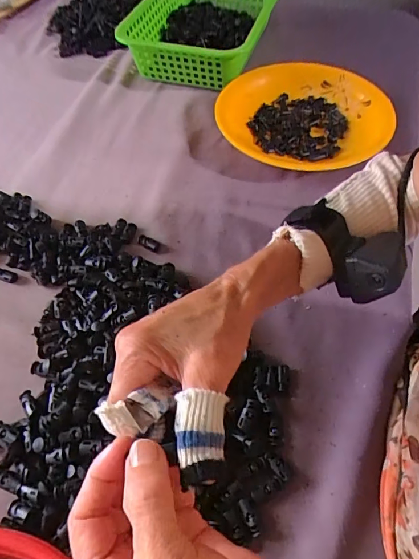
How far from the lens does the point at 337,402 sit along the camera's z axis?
14.37 inches

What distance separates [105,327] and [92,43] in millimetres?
606

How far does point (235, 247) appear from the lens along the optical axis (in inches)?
18.90

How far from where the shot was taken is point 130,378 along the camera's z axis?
0.681 ft

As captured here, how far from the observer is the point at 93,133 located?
595 mm

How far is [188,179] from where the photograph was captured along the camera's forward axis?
53.9 centimetres

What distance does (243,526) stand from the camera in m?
0.309

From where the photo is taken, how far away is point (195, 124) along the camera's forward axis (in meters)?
0.599

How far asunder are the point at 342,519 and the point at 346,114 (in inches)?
21.35

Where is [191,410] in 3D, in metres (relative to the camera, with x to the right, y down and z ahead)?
(-0.009, 0.065, 0.196)

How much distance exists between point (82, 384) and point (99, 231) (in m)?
0.206

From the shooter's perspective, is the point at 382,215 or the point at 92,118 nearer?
the point at 382,215

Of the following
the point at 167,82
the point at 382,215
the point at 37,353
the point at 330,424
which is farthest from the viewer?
the point at 167,82

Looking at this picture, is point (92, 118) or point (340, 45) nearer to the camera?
point (92, 118)

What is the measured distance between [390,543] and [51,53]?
87.0cm

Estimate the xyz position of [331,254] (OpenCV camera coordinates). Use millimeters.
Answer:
(87, -18, 280)

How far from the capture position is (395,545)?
29.4 centimetres

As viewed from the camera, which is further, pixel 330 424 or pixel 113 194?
pixel 113 194

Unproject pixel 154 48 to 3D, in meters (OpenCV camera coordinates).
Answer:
(-0.083, -0.351, 0.595)

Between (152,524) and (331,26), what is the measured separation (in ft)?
3.605

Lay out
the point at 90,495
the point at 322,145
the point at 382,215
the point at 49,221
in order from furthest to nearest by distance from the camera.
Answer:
the point at 322,145 → the point at 49,221 → the point at 382,215 → the point at 90,495

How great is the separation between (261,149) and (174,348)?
1.368ft

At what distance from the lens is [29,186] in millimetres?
519
